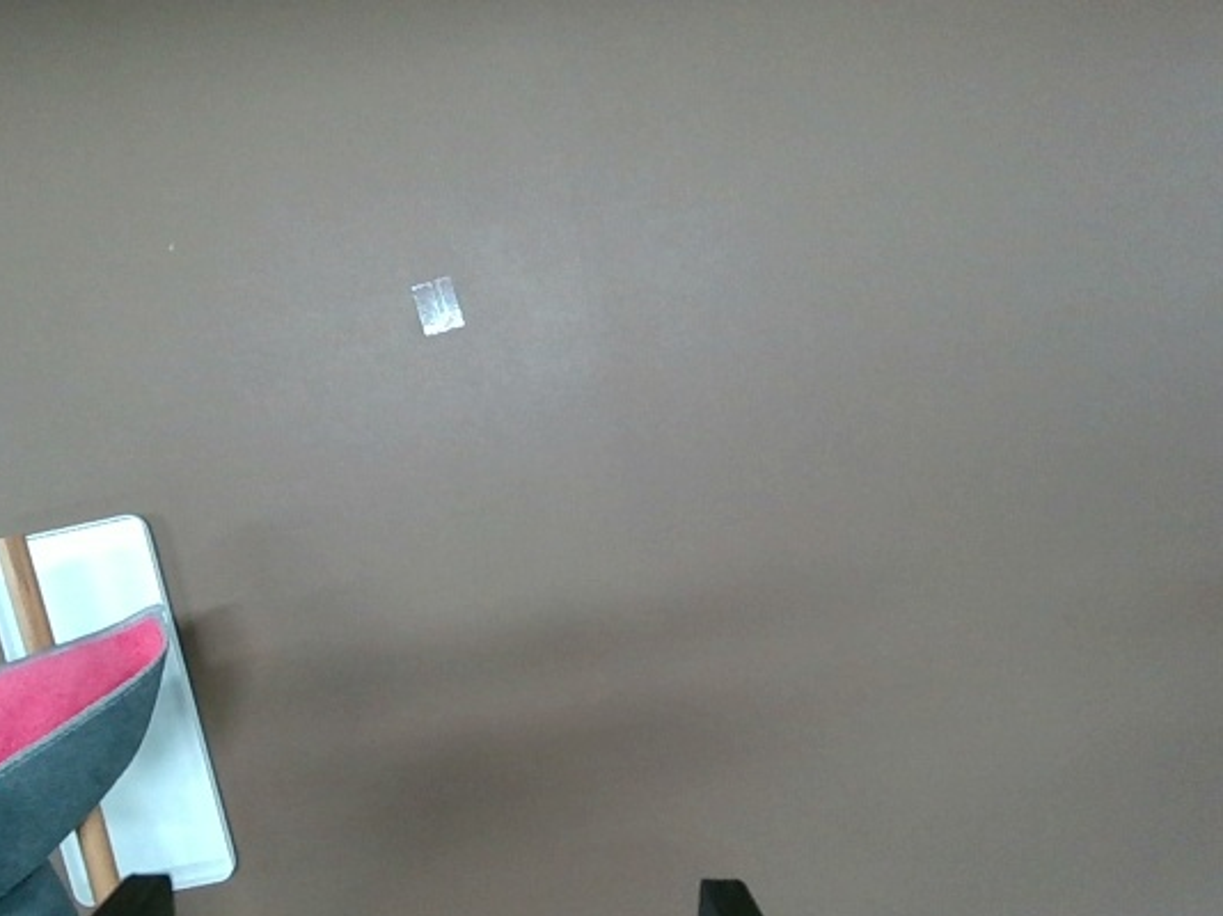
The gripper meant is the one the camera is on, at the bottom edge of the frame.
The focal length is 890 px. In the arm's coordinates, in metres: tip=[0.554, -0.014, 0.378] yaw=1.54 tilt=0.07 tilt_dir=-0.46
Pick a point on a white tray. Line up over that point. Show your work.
White tray: at (101, 578)
Spot straight below the gripper: (498, 566)
Offset right in the picture ≈ -0.244 m
Offset up in the picture ≈ -0.003 m
Picture right, in the arm's axes = (cos(yaw), sin(yaw)) = (cos(1.54), sin(1.54)) = (0.031, 1.000)
Picture up, in the arm's axes = (-sin(yaw), cos(yaw)) = (-1.000, 0.031)
Move = offset right · picture right + offset up · picture up = -0.244 · (0.031, 1.000) + (-0.003) · (-1.000, 0.031) = (-0.005, -0.244) m
Goal = tip + move = (0.554, -0.014) + (-0.005, -0.244) = (0.549, -0.258) m
Length of the move = √((-0.005)² + (-0.244)²) = 0.244 m
Lined up already (within 0.02 m)? 0.244 ≥ 0.02, so no
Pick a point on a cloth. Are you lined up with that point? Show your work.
Cloth: at (28, 738)
Spot straight below the gripper: (498, 566)
Offset right in the picture ≈ -0.225 m
Offset up in the picture ≈ -0.060 m
Picture right, in the arm's axes = (cos(yaw), sin(yaw)) = (cos(1.54), sin(1.54)) = (0.031, 1.000)
Picture up, in the arm's axes = (-sin(yaw), cos(yaw)) = (-1.000, 0.031)
Move = offset right · picture right + offset up · picture up = -0.225 · (0.031, 1.000) + (-0.060) · (-1.000, 0.031) = (0.053, -0.227) m
Goal = tip + move = (0.554, -0.014) + (0.053, -0.227) = (0.607, -0.241) m
Length of the move = √(0.053² + (-0.227)²) = 0.233 m
Lined up (within 0.02 m)? 0.233 ≥ 0.02, so no
